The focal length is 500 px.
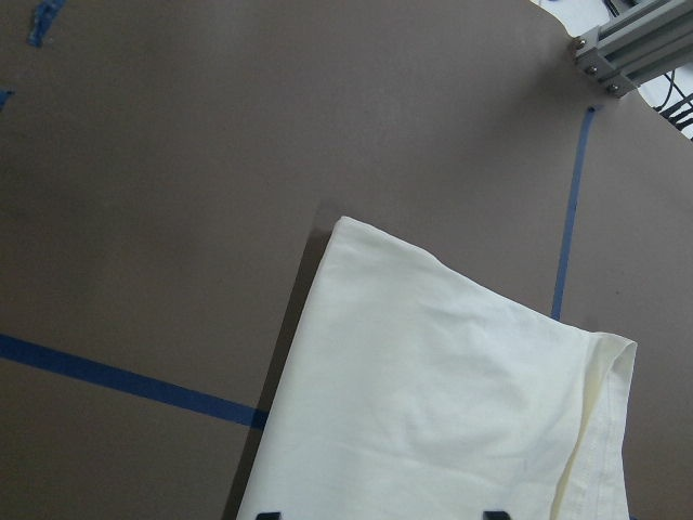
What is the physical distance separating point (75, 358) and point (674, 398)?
1.618ft

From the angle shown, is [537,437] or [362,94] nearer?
[362,94]

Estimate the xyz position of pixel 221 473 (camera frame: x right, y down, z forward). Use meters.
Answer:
(-0.066, 0.112, 0.267)

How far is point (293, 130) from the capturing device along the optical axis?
320 millimetres

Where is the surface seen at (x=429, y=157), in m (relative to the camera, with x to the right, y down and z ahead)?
(0.060, -0.077, 0.369)

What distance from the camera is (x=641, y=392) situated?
442mm

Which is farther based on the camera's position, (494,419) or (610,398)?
(610,398)

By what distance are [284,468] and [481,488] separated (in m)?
0.147

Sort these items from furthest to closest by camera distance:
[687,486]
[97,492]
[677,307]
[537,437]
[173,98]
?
[677,307], [687,486], [537,437], [173,98], [97,492]

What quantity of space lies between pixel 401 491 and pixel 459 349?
0.102m

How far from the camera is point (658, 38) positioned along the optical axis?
419mm

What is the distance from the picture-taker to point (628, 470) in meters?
0.417

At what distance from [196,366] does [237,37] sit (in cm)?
19.9

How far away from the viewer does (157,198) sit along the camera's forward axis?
0.273 meters

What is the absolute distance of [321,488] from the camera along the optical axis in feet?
0.944

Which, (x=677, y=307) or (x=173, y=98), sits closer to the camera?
(x=173, y=98)

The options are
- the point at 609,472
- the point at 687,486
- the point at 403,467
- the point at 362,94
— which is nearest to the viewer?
the point at 403,467

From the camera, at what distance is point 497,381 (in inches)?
14.39

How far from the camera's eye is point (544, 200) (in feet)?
1.380

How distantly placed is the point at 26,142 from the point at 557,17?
1.473 feet

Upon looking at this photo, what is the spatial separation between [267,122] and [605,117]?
1.129 feet

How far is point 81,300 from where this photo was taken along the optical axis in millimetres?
248

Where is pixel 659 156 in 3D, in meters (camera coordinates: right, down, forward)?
(0.322, -0.109, 0.516)
